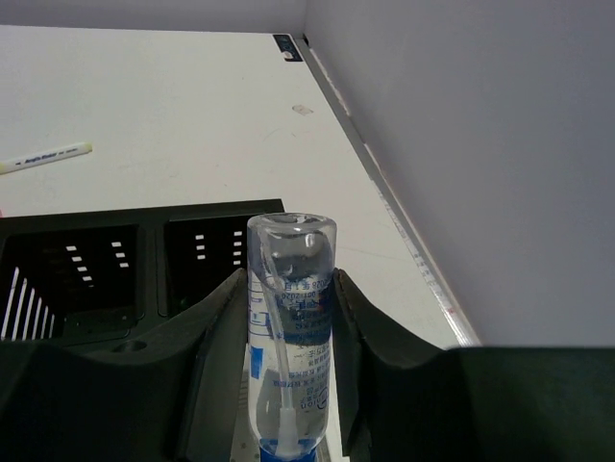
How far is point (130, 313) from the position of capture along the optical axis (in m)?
0.320

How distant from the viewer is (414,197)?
1.597 ft

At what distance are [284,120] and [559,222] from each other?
40.2cm

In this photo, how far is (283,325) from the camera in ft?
0.413

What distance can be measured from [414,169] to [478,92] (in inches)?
5.21

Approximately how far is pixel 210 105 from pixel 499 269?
17.96 inches

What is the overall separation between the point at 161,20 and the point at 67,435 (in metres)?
0.846

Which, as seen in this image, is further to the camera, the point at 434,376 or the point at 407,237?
the point at 407,237

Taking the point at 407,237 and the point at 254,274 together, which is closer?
the point at 254,274

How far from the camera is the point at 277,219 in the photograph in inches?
5.31

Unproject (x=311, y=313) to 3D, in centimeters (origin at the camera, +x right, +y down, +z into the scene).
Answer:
(0.1, 2.6, 12.8)

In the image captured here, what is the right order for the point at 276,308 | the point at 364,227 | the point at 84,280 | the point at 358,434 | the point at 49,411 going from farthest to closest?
the point at 364,227 → the point at 84,280 → the point at 276,308 → the point at 358,434 → the point at 49,411

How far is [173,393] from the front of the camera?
2.41 inches

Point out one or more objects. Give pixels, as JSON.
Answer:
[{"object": "clear blue-capped bottle", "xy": [290, 318]}]

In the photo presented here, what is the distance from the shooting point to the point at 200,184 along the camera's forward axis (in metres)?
0.464

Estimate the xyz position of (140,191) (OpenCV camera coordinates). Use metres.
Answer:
(-0.196, -0.054, 0.441)

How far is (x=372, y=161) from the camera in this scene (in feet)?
1.837

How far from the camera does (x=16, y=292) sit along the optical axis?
0.234m
